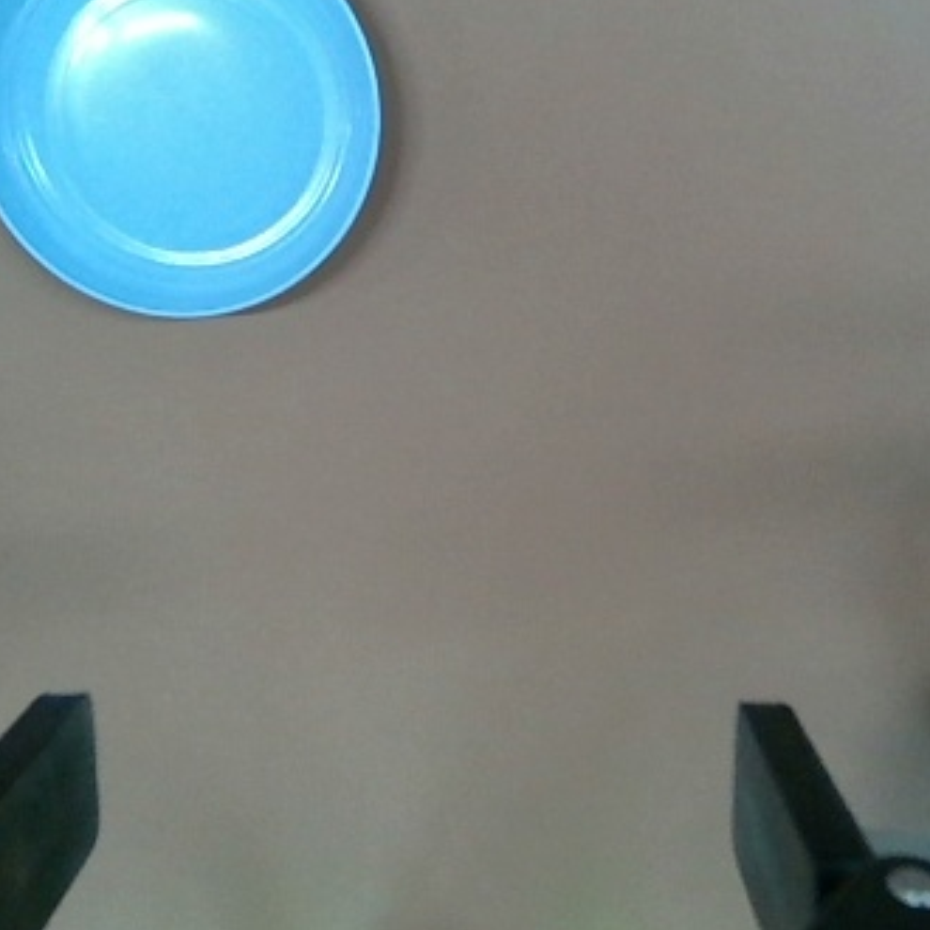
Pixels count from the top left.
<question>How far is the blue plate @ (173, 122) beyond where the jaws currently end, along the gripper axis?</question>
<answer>39.6 centimeters</answer>
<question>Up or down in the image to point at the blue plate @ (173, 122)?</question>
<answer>Up</answer>
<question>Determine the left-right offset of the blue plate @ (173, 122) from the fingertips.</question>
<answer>Left by 14.7 centimeters</answer>
